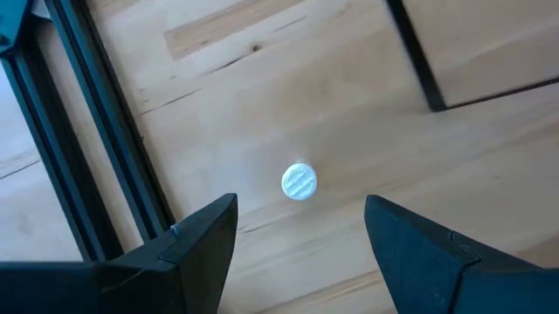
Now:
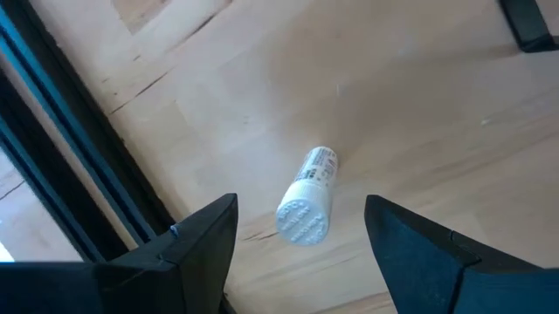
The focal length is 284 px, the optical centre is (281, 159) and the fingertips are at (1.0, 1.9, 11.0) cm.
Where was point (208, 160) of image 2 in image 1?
[211, 162]
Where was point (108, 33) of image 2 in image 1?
[155, 57]
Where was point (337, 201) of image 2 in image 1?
[310, 203]
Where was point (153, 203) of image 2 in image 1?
[159, 196]
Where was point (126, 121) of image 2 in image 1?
[149, 123]
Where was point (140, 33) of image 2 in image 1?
[180, 61]
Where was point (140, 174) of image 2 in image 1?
[151, 169]
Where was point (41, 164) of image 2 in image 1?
[66, 151]
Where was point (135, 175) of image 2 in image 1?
[148, 169]
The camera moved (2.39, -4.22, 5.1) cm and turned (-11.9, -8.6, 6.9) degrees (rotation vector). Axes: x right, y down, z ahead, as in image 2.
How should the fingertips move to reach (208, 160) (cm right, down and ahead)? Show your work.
Match in image 1: (211, 162)
Lens distortion: small
Without the rotation = (211, 162) rotated by (11.9, 8.6, -6.9) degrees = (251, 109)
Shift in y = 109 - 160 = -51 px
Pixels from centre = 109 - 159 = -50 px
Depth = (focal length · move down - pixels from centre · move ahead) / shift = (284 · (-4.22) - (-50) · 5.1) / (-51) = (-1198.48 - (-255)) / (-51) = -943.48 / (-51) = 18.5 cm
Right of the camera = (x - centre x) · depth / focal length = (208 - 281) · 18.5 / 284 = -4.8 cm
Down from the camera = (y - centre y) · depth / focal length = (160 - 159) · 18.5 / 284 = 0.1 cm
From the fingertips = (right, down, depth) - fingertips = (-4.8, 0.1, 18.5) - (1.0, 1.9, 11.0) = (-5.8, -1.8, 7.5) cm
Would the fingertips close on that exact spot? no
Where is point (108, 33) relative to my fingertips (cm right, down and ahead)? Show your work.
Match in image 1: (155, 57)
Lens distortion: small
Without the rotation = (155, 57) rotated by (11.9, 8.6, -6.9) degrees = (179, 7)
Shift in x = 179 - 108 = 71 px
Pixels from centre = 179 - 281 = -102 px
Depth = (focal length · move right - pixels from centre · move ahead) / shift = (284 · 2.39 - (-102) · 5.1) / 71 = (678.76 - (-520.2)) / 71 = 1198.96 / 71 = 16.9 cm
Right of the camera = (x - centre x) · depth / focal length = (108 - 281) · 16.9 / 284 = -10.3 cm
Down from the camera = (y - centre y) · depth / focal length = (33 - 159) · 16.9 / 284 = -7.5 cm
From the fingertips = (right, down, depth) - fingertips = (-10.3, -7.5, 16.9) - (1.0, 1.9, 11.0) = (-11.3, -9.4, 5.9) cm
Would the fingertips close on that exact spot? no
